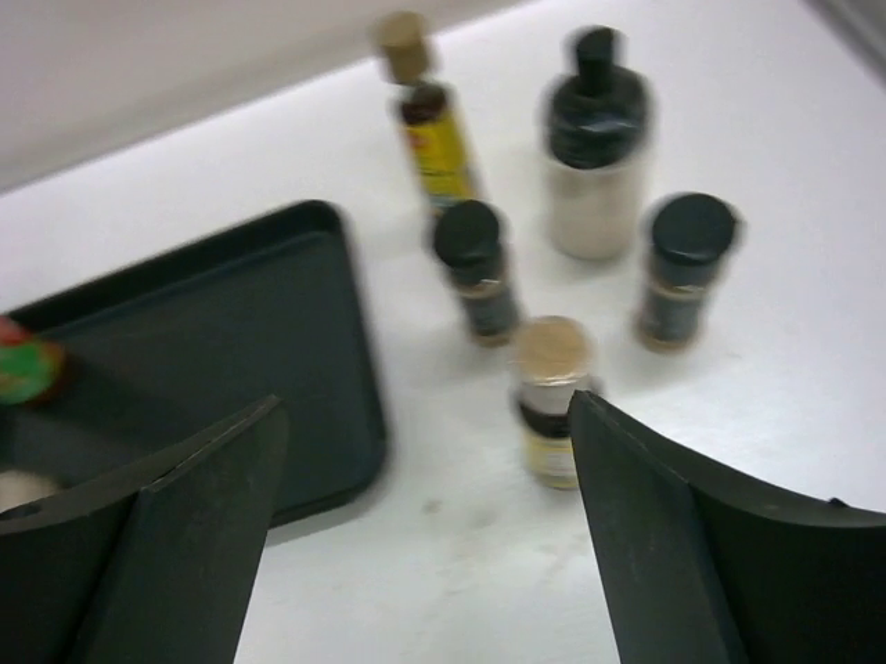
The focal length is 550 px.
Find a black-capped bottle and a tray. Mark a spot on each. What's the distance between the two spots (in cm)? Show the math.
Black-capped bottle: pixel (468, 248), depth ≈ 26.9 cm
Tray: pixel (241, 317), depth ≈ 41.7 cm
Offset across the image ≈ 17.0 cm
Depth offset = 41.7 - 26.9 = 14.8 cm
Total distance = √(offset across the image² + depth offset²) = √(17.0² + 14.8²) = 22.5 cm
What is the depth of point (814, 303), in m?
0.324
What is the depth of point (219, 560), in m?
0.104
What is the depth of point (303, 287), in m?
0.416
